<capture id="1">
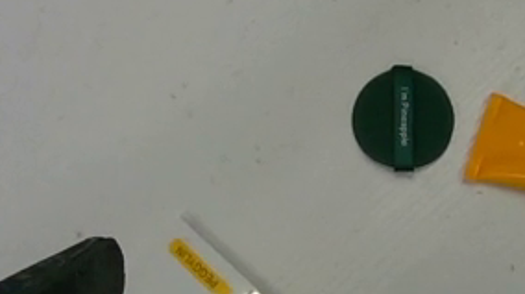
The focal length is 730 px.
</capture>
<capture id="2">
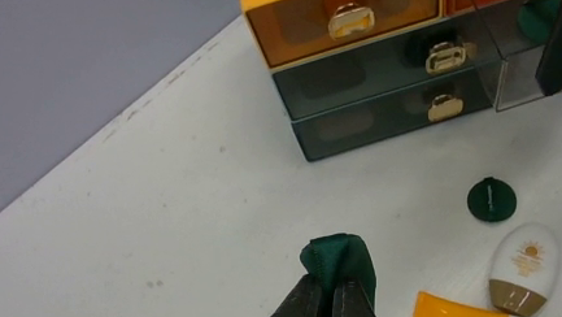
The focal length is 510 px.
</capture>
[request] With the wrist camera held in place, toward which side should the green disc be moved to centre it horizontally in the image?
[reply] left
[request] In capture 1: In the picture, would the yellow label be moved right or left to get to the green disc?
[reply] right
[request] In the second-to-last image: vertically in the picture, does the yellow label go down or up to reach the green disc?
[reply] up
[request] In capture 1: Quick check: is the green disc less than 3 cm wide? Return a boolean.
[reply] false
